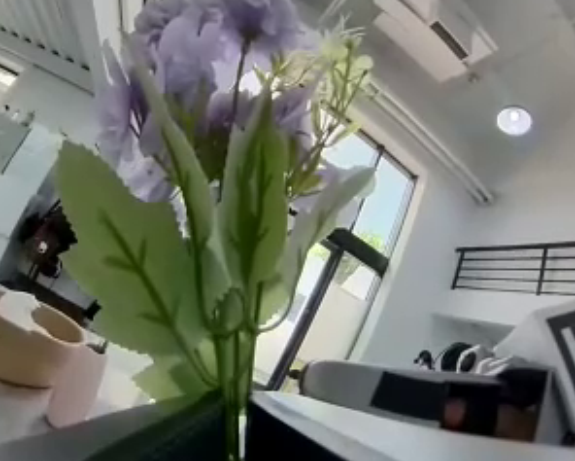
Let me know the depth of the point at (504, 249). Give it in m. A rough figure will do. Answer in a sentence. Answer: The z-distance from the camera to the point at (504, 249) is 4.7 m.
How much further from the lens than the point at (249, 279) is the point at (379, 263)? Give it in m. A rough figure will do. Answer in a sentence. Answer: The distance from the camera to the point at (379, 263) exceeds that to the point at (249, 279) by 4.7 m.
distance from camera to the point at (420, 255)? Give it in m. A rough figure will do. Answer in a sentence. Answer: The camera sees the point at (420, 255) at a depth of 4.9 m.
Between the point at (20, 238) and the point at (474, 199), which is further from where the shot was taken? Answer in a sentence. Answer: Out of the point at (474, 199) and the point at (20, 238), the one further from the camera is the point at (474, 199).
